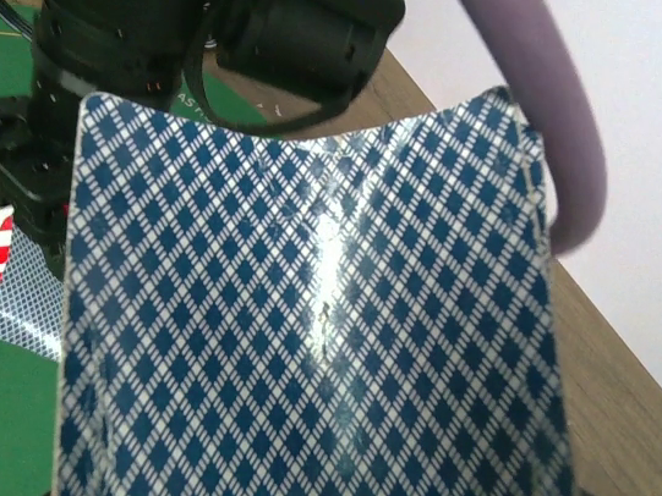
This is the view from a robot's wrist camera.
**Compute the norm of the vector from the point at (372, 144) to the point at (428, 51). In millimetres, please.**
roughly 616mm

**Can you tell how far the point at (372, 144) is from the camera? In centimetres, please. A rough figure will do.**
roughly 6cm

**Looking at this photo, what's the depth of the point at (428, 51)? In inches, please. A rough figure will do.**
roughly 24in

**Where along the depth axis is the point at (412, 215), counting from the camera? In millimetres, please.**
roughly 60mm

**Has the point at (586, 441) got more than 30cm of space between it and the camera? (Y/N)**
Y

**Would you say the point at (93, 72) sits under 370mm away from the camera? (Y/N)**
Y

